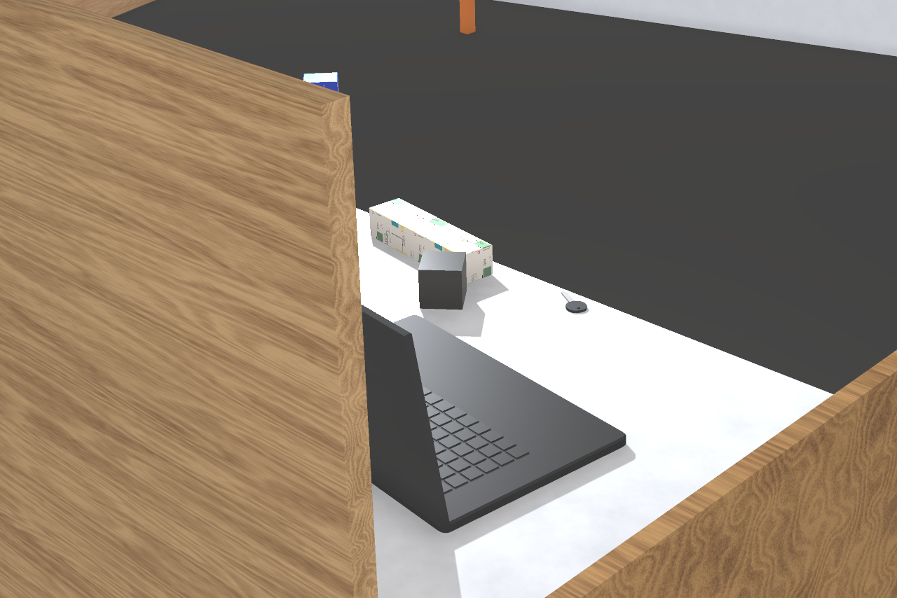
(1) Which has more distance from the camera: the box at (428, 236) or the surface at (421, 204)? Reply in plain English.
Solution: It's the surface at (421, 204).
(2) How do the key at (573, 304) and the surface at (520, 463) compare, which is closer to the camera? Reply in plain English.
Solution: The surface at (520, 463) sits closer.
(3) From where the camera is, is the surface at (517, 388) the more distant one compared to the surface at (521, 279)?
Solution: no
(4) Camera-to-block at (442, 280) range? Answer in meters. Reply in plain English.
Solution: Somewhere near 1.78 meters.
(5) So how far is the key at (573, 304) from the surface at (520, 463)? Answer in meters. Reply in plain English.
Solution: Straight line: 0.35 meters.
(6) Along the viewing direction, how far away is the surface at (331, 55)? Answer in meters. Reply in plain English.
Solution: The surface at (331, 55) sits about 5.01 meters away.
